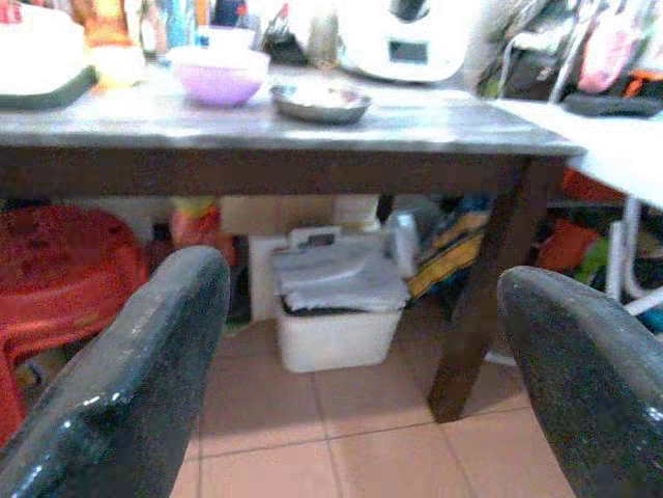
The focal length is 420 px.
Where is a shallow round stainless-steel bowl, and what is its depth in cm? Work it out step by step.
Location: (327, 108)
Edges: (273, 100), (367, 108)
Apparent size = sqrt((367 - 273)**2 + (108 - 100)**2) = 94 px
Actual size ~ 13.0 cm
Distance from the camera = focal length * actual size / apparent size = 420 * 13.0 / 94 = 58.1 cm
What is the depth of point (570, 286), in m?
0.084
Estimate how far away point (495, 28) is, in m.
1.101
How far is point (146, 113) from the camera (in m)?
0.549
